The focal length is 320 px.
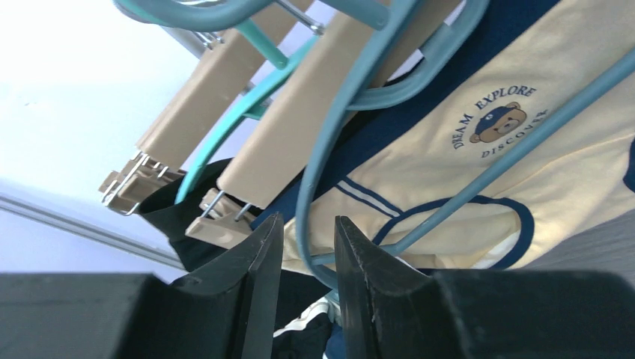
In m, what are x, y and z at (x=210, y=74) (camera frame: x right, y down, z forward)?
(-0.070, -0.074, 0.218)

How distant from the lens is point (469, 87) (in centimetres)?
15.8

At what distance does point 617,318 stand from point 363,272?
0.173 feet

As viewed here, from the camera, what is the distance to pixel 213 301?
1.89 inches

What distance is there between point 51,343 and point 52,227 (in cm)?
102.4

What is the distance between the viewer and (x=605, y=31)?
14.3 cm

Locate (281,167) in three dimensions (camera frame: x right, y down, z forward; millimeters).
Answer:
(-17, -8, 171)

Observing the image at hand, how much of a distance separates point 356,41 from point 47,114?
26.99 inches

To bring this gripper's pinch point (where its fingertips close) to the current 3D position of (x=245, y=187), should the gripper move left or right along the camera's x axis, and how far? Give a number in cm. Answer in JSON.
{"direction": "left", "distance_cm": 3.3}

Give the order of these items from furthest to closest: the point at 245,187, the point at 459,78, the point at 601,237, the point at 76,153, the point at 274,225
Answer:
the point at 76,153 > the point at 601,237 > the point at 245,187 > the point at 459,78 > the point at 274,225

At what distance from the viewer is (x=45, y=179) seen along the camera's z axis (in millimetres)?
723

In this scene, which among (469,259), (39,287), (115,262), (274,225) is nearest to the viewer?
(39,287)

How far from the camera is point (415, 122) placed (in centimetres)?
16.7

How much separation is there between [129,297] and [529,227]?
0.863 feet

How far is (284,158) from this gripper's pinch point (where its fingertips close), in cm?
3.8

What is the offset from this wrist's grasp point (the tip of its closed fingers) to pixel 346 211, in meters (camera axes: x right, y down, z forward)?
(0.024, -0.001, 0.056)

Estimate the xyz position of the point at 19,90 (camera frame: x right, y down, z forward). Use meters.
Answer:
(-0.506, -0.160, 0.552)

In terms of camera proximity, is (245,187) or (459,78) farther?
(245,187)

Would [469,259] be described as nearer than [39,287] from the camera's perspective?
No

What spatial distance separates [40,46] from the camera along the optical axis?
0.498m

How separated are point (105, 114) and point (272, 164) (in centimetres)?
57.2

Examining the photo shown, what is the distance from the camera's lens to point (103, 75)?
21.15 inches

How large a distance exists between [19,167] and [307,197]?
81.8cm

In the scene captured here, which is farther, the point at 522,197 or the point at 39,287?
the point at 522,197

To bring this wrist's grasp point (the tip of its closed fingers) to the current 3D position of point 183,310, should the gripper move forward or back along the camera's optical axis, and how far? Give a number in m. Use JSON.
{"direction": "back", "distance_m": 0.106}

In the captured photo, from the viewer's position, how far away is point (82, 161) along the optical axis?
2.244 ft

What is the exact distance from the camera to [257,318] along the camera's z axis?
0.265 feet
